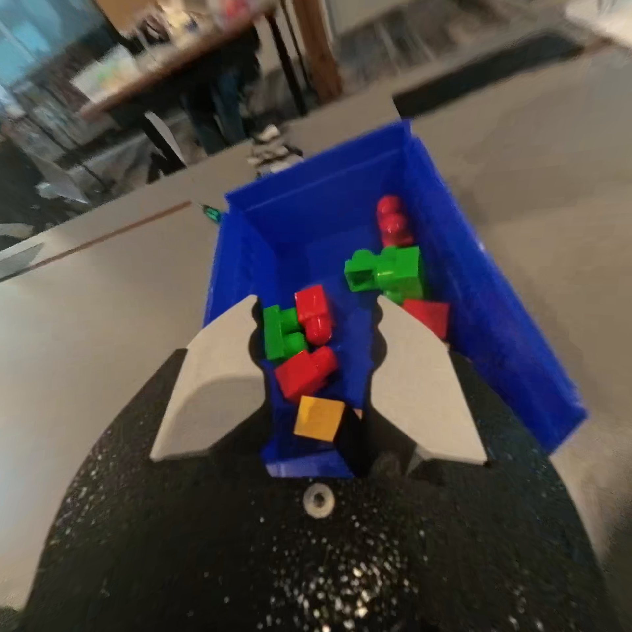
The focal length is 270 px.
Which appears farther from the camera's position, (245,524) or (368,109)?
(368,109)

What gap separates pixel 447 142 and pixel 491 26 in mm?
2551

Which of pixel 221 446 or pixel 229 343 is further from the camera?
pixel 229 343

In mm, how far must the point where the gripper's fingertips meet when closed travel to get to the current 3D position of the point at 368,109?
531

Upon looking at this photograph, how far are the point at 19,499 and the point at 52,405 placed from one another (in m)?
0.117

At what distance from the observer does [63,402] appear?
0.388m

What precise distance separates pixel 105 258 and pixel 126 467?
0.669 meters

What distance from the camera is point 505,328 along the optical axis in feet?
0.501

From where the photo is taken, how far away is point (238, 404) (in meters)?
0.072

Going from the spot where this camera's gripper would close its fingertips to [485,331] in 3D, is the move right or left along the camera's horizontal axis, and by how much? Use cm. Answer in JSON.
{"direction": "right", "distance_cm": 11.1}

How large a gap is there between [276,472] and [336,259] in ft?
0.786

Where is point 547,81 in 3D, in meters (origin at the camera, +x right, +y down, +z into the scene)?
(0.324, -0.328, 0.370)

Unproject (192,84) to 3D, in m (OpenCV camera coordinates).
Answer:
(-0.652, -1.227, 1.403)

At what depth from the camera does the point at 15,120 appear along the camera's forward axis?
2.401 meters

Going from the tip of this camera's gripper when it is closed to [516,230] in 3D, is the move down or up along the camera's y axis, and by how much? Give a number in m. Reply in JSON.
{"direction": "up", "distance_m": 0.080}

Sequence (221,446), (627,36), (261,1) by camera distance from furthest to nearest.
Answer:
(261,1), (627,36), (221,446)

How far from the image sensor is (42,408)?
0.398 m

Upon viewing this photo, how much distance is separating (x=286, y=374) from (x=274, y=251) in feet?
0.646

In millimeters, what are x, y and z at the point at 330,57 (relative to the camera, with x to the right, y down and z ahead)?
(110, -1893, 1944)

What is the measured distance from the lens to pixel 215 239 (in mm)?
458

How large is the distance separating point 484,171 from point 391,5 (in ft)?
12.569

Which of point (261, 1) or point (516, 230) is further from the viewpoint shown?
point (261, 1)

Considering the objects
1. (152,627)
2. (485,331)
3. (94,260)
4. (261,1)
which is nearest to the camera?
(152,627)

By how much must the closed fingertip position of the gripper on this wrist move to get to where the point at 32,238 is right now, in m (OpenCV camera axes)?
(-0.854, -0.224, 0.654)

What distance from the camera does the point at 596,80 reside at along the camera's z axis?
339mm

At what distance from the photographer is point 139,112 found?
149.8 cm

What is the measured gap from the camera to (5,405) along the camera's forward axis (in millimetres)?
435
